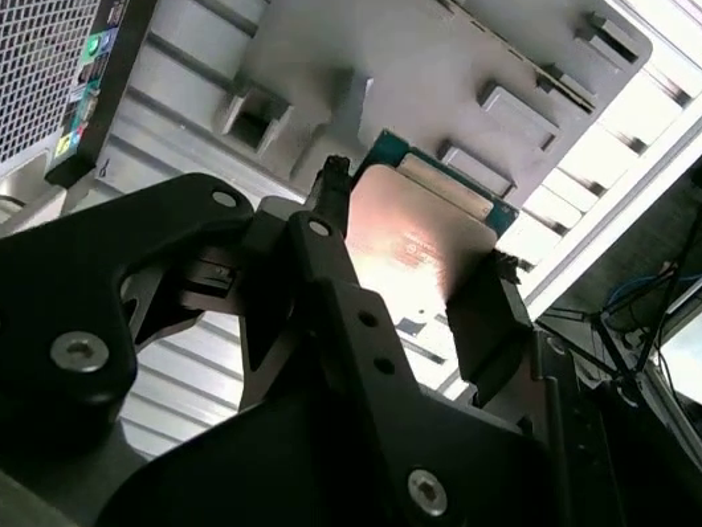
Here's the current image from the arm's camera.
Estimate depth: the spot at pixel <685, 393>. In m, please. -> 1.434
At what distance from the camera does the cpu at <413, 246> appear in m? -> 0.145
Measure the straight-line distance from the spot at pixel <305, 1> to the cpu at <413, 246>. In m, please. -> 0.240
